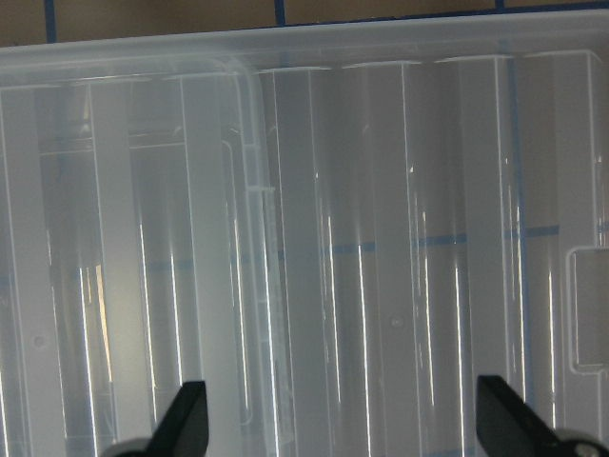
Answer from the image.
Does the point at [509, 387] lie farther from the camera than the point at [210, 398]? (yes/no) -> no
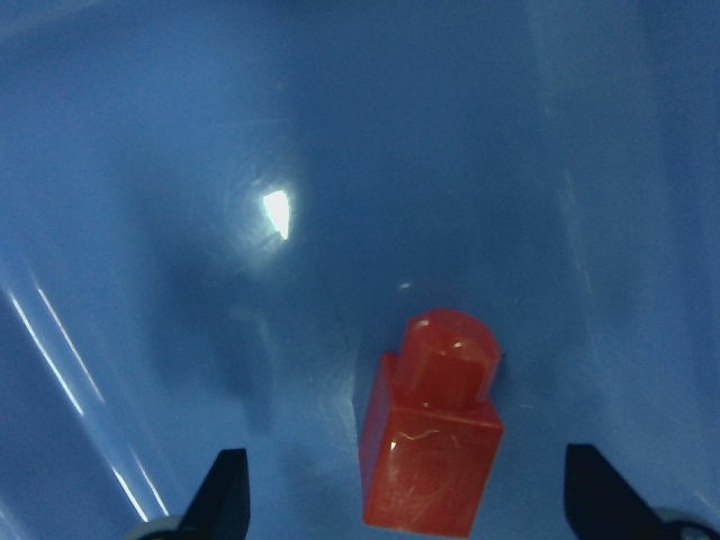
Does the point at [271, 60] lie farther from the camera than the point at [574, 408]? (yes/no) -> no
